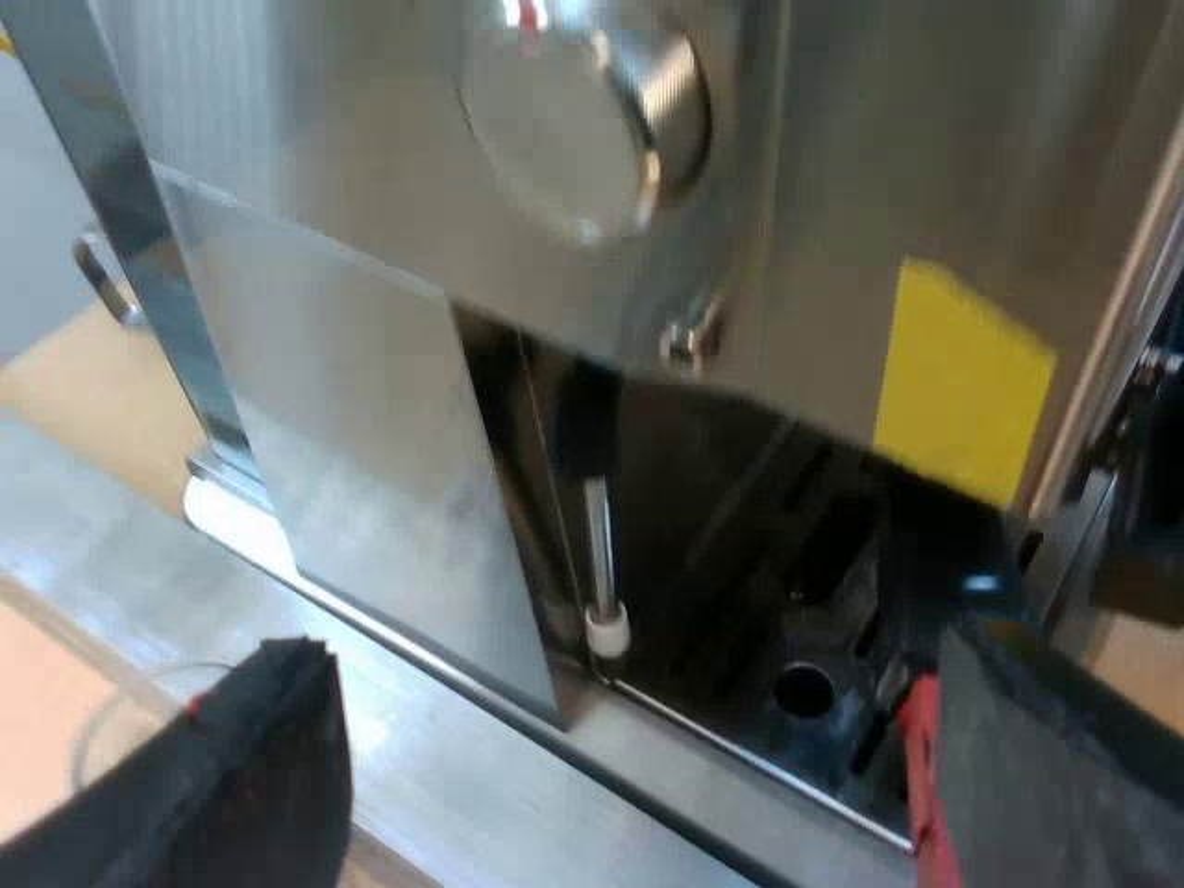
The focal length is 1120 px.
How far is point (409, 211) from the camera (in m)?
0.224
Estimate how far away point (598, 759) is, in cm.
34.5
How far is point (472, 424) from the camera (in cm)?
26.4
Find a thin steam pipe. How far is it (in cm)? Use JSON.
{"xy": [600, 555], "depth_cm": 30.2}
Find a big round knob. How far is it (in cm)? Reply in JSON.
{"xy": [583, 104], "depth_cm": 16.5}
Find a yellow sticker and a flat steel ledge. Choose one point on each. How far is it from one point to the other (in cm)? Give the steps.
Yellow sticker: pixel (962, 380), depth: about 17.8 cm
Flat steel ledge: pixel (463, 742), depth: about 35.1 cm
Gap across the image: about 14.1 cm
Depth gap = 35.1 - 17.8 = 17.3 cm
Distance = sqrt(gap across the image^2 + depth gap^2) = sqrt(14.1^2 + 17.3^2) = 22.3 cm
